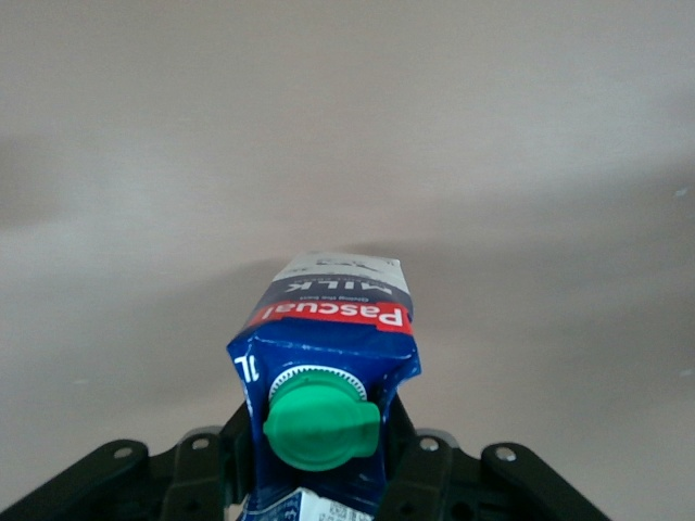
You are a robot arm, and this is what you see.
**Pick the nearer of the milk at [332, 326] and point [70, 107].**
the milk at [332, 326]

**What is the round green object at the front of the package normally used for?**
It is a cap that is normally used to close and reseal the package.

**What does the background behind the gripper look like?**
The background is a plain, light grey surface with soft shadows across it.

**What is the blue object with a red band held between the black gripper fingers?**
It is a carton of Pascual milk.

